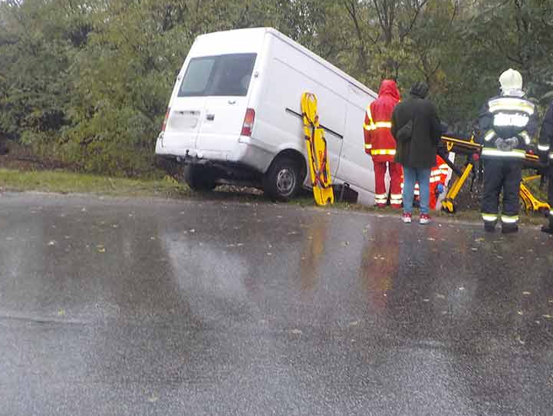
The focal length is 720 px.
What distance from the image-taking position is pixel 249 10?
1707 cm

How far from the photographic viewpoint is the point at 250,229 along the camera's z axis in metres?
8.56

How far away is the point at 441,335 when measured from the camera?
475 cm

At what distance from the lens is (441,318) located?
514cm

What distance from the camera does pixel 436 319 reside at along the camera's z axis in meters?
5.10

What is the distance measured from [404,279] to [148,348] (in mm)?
2658

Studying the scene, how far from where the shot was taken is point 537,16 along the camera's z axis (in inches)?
539

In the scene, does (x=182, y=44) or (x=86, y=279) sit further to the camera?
(x=182, y=44)

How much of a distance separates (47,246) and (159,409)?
406 centimetres

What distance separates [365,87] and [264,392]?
9485 mm

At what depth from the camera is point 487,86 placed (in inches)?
569

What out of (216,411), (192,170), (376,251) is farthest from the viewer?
(192,170)

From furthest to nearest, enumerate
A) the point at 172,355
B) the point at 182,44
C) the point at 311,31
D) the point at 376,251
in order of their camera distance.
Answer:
the point at 311,31
the point at 182,44
the point at 376,251
the point at 172,355

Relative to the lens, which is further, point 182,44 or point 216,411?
point 182,44

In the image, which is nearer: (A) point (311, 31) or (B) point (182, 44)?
(B) point (182, 44)

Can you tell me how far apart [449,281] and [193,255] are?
242 centimetres

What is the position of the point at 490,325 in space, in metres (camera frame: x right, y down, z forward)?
(1.49, 0.82, 4.99)

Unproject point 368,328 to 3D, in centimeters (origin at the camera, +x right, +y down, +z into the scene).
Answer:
(62, 81, 486)

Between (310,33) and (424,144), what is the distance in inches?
466

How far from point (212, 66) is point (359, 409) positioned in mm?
8280

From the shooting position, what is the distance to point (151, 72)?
15.6 meters

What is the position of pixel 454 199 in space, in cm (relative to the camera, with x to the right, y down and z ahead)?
(282, -14, 1141)

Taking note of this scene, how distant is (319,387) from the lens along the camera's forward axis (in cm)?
386
